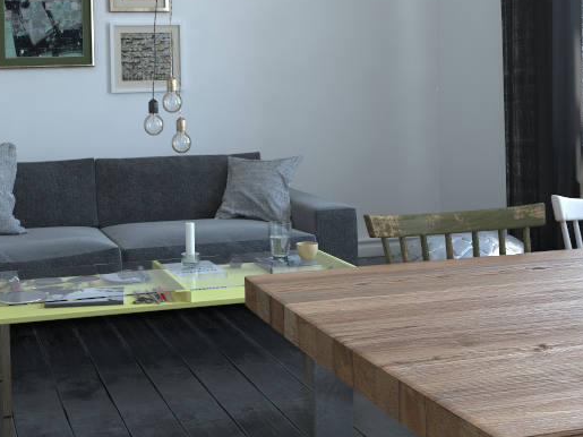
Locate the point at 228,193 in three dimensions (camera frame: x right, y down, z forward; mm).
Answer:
(-345, -140, 5432)

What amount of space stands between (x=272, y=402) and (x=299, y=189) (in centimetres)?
267

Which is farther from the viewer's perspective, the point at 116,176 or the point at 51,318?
the point at 116,176

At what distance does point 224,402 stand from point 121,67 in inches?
105

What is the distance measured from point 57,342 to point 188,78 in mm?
2001

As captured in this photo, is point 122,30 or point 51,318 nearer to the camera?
point 51,318

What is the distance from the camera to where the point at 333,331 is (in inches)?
66.8

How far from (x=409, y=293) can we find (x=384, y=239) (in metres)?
0.31

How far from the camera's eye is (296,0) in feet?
19.6

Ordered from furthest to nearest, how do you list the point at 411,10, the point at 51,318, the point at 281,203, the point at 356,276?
1. the point at 411,10
2. the point at 281,203
3. the point at 51,318
4. the point at 356,276

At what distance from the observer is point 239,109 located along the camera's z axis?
5.94 meters

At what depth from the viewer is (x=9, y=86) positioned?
18.0 ft

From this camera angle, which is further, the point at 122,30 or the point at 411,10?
the point at 411,10

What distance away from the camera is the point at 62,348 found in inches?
170

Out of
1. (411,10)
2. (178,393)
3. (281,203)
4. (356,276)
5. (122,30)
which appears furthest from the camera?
(411,10)

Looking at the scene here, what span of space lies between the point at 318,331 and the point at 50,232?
3452mm

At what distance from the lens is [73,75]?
18.3 ft

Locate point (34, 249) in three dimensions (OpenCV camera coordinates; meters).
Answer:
(-1.18, 0.14, 4.59)

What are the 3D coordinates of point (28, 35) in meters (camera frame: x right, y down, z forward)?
(-1.48, -1.02, 5.47)

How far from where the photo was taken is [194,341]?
4397 mm

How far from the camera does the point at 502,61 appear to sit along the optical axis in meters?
5.62

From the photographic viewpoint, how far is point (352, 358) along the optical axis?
1.59 m

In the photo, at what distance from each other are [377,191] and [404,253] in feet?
13.2
